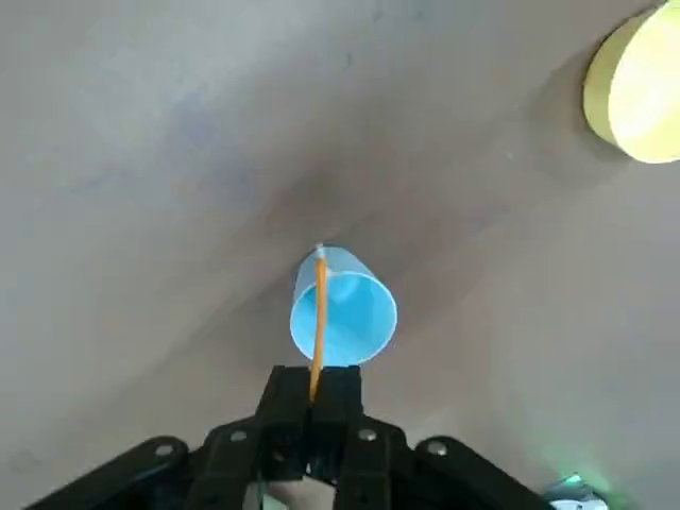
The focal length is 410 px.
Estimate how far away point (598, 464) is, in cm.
55.0
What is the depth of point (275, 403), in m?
0.12
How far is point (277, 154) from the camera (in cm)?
31.7
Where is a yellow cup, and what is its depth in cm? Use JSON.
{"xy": [638, 89], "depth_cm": 34.1}
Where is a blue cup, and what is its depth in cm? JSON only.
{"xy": [342, 308], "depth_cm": 36.3}
